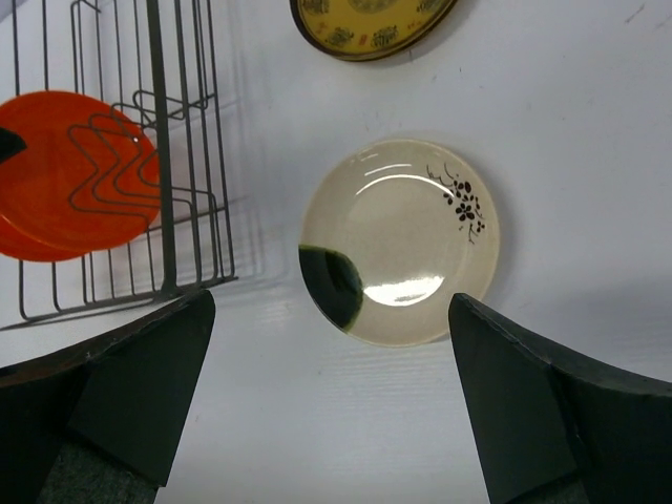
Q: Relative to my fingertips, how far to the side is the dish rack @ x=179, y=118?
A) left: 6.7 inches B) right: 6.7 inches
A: A
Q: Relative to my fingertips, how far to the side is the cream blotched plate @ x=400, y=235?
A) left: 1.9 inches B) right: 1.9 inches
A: B
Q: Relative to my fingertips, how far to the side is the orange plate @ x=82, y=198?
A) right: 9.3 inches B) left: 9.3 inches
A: B
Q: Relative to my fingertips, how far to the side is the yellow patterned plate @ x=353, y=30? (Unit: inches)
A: Right: 0.4 inches.
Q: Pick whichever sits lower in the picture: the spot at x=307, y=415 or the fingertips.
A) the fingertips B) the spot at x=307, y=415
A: B
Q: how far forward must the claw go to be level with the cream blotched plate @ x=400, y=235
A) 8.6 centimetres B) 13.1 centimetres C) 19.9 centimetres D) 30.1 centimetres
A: B
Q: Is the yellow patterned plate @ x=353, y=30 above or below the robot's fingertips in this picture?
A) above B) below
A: A
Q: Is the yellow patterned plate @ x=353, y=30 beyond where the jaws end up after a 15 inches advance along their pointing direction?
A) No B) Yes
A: A
